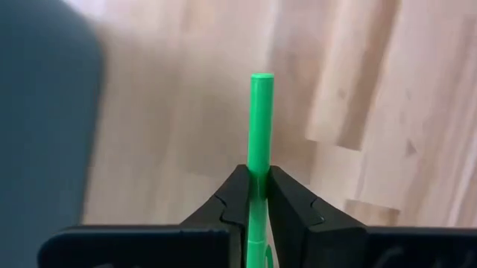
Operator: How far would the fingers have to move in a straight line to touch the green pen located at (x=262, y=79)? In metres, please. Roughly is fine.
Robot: ~0.04 metres
